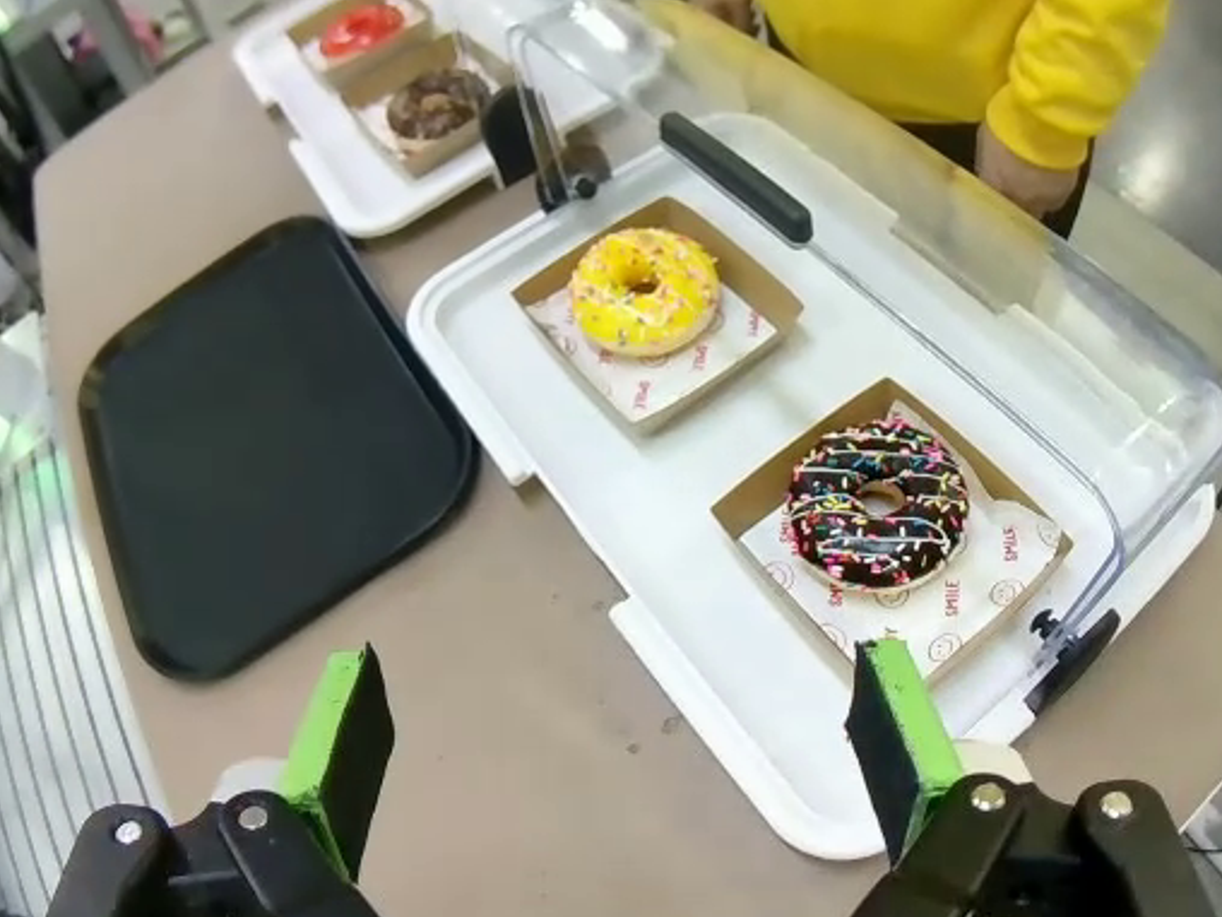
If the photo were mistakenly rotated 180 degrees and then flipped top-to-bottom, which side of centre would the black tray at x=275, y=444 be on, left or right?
right
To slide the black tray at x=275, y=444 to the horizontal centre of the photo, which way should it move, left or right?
right
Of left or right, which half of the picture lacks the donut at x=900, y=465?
left
